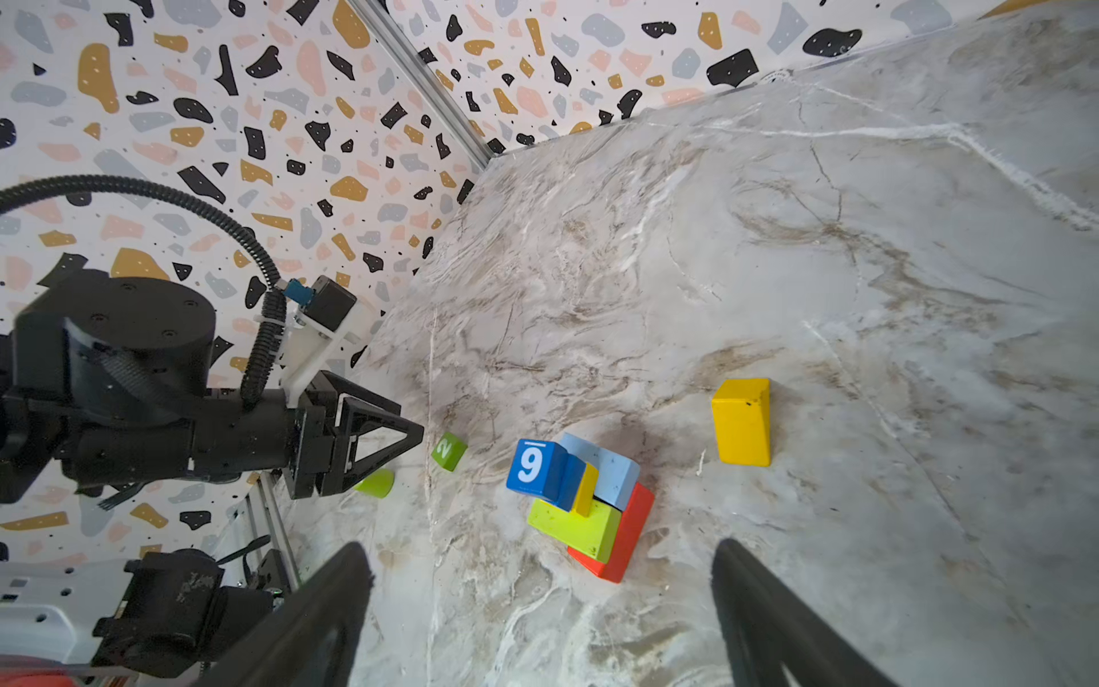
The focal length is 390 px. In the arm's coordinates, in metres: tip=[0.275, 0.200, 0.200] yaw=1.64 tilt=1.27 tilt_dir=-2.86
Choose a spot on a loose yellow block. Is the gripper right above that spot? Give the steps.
Loose yellow block: pixel (743, 421)
Spot straight below the gripper: (730, 644)
Offset right in the image ≈ 0.048 m
Offset up in the image ≈ 0.101 m
Image right, in the arm's axes = (cos(yaw), sin(yaw)) = (cos(1.64), sin(1.64)) = (-0.069, 0.998)
Image up, in the arm's axes = (-sin(yaw), cos(yaw)) = (-0.998, -0.069)
Move = offset right * image right + offset up * image up = 0.048 * (-0.069, 0.998) + 0.101 * (-0.998, -0.069) = (-0.104, 0.041) m
Target = tip + move = (0.275, 0.200) + (-0.104, 0.041) = (0.171, 0.241) m
Distance to move = sqrt((-0.104)^2 + 0.041^2) = 0.112 m
Lined up (within 0.02 m)? 0.112 >= 0.02, so no
